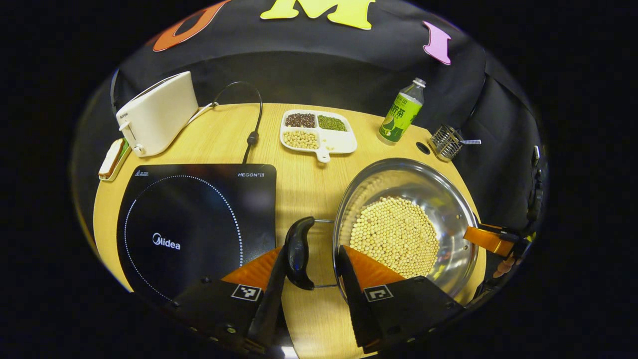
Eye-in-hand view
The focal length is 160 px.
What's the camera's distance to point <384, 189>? 23 centimeters.
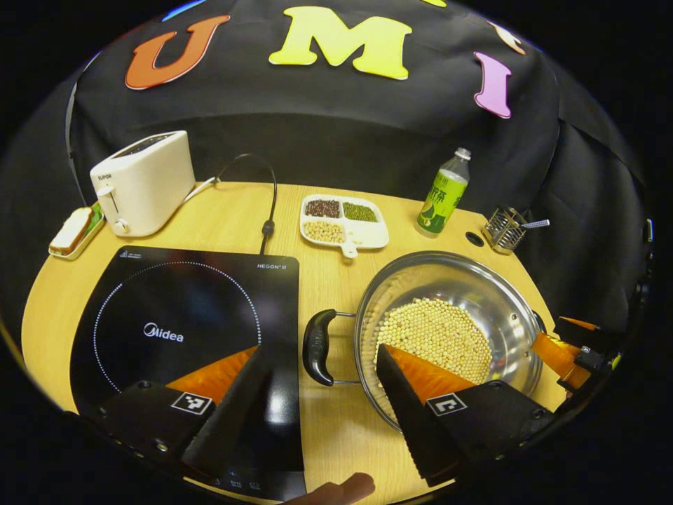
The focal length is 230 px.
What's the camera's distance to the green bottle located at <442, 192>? 36 centimeters.
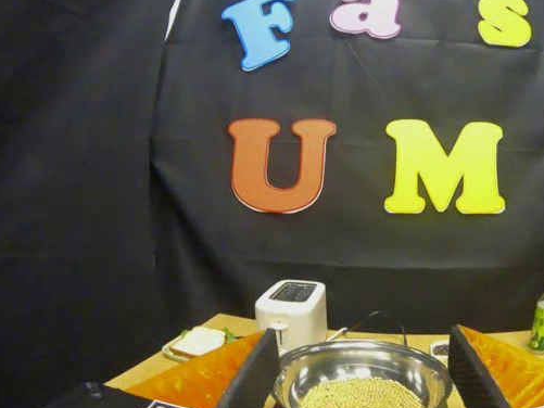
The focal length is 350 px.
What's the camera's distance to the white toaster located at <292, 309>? 65 centimeters.
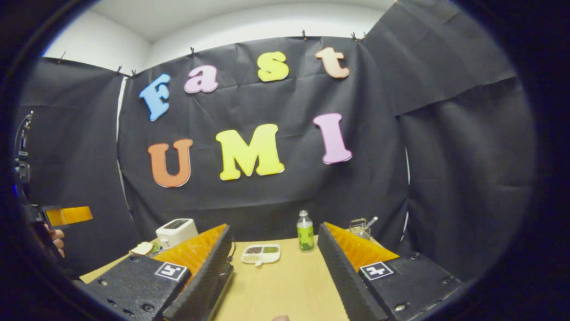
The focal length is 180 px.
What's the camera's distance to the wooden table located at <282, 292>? 39 centimeters.
